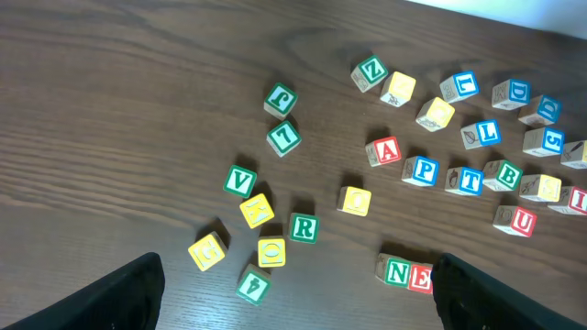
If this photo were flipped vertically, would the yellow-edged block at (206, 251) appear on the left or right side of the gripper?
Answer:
Left
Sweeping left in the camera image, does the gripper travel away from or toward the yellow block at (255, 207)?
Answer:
Toward
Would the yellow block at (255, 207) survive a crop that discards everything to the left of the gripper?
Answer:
No
